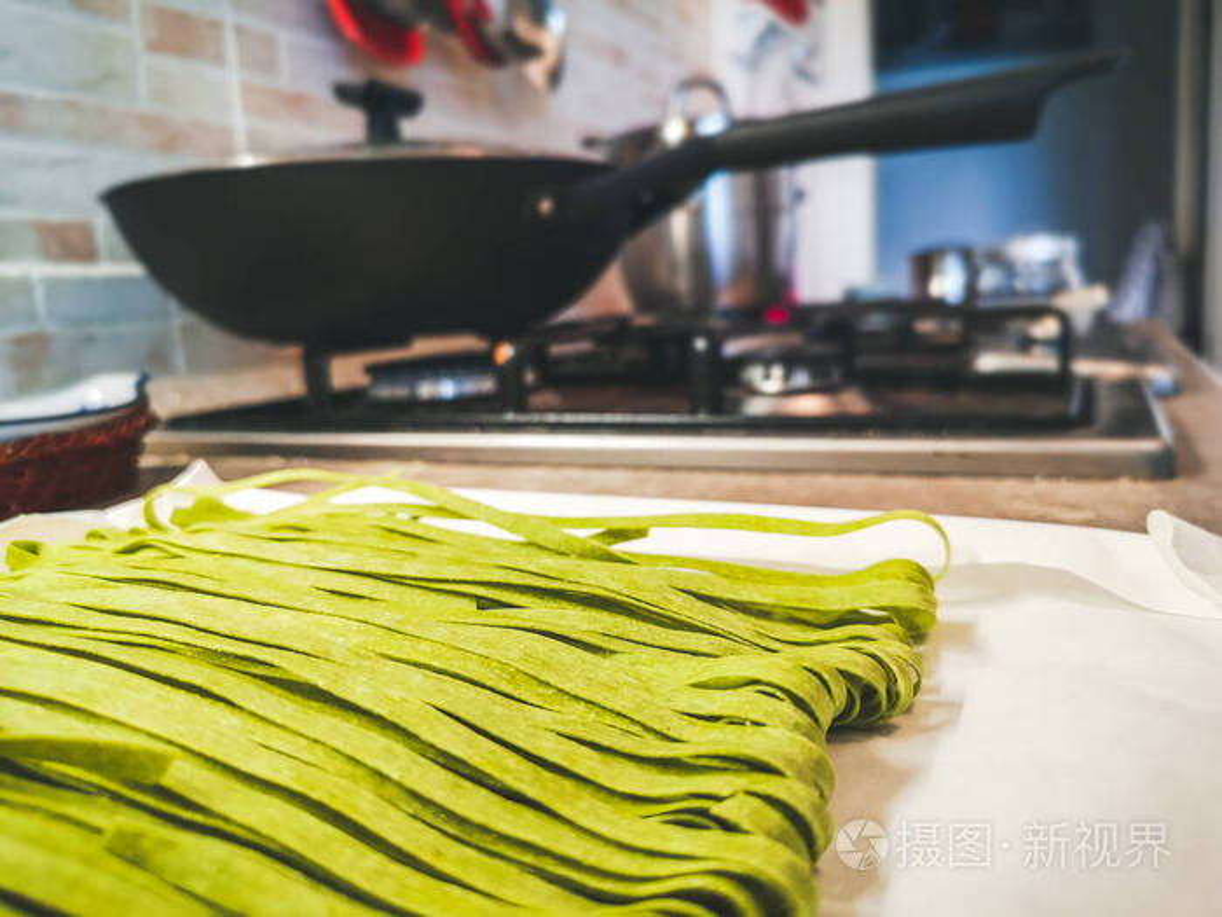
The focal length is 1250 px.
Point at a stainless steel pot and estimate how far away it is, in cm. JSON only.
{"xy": [709, 222], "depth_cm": 94.2}
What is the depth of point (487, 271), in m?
0.598
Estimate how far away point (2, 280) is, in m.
0.616
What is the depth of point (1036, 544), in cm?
39.9
